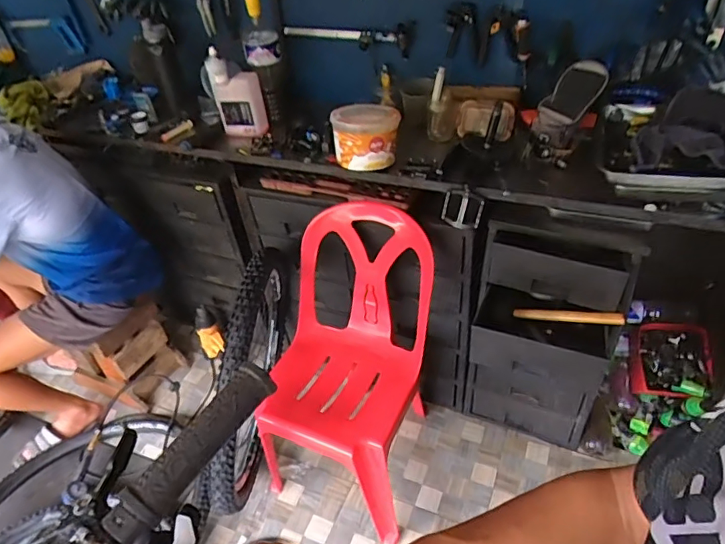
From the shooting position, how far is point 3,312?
2.09 meters

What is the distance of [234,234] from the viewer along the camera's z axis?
5.454 feet

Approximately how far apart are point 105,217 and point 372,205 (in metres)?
0.82

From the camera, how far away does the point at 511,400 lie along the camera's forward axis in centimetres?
152.6

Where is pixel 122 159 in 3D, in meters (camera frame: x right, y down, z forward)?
(-0.791, -0.371, 1.652)

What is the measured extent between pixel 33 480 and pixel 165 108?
133.7 cm

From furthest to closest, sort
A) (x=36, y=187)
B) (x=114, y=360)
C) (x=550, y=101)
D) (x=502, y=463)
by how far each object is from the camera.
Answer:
(x=114, y=360)
(x=502, y=463)
(x=36, y=187)
(x=550, y=101)

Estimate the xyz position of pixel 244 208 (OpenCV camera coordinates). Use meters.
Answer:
(-0.371, -0.199, 1.569)

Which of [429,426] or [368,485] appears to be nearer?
[368,485]

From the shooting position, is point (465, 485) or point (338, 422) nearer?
point (338, 422)

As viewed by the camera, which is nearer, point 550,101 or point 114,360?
point 550,101

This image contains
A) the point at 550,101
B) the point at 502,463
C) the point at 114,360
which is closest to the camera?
the point at 550,101

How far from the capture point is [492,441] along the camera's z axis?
156.8 cm

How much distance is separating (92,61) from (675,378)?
229.2cm

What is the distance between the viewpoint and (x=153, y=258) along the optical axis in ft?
5.34

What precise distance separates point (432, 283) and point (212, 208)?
30.10 inches

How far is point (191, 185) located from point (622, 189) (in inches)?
48.17

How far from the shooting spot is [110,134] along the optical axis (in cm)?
163.4

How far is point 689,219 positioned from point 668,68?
1.439 feet

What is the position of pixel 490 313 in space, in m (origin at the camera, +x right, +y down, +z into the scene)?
(0.337, 0.110, 1.314)

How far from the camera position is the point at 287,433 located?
4.063ft

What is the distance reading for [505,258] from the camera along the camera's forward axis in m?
1.21

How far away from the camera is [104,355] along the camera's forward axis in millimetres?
1634
